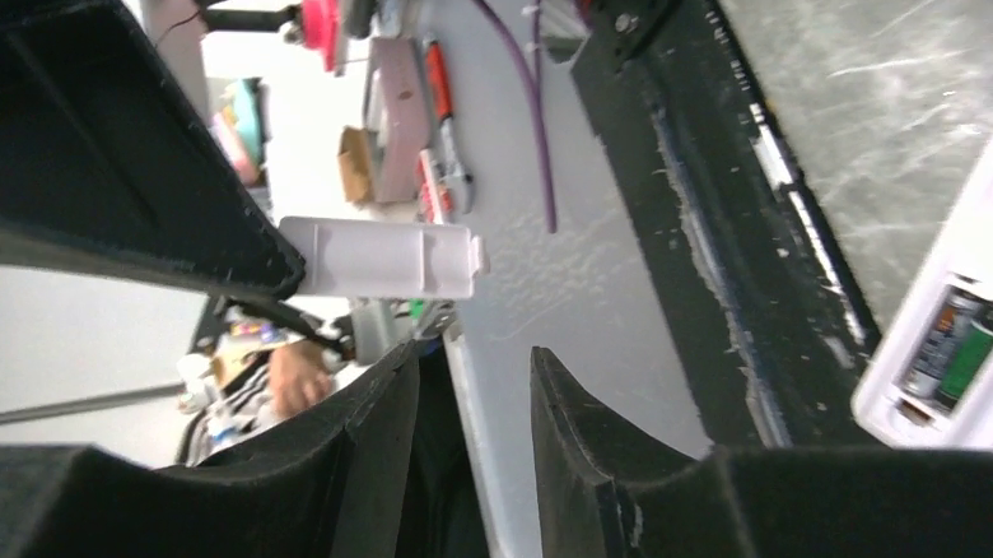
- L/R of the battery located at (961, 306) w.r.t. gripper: right
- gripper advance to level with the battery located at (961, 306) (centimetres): 3.9
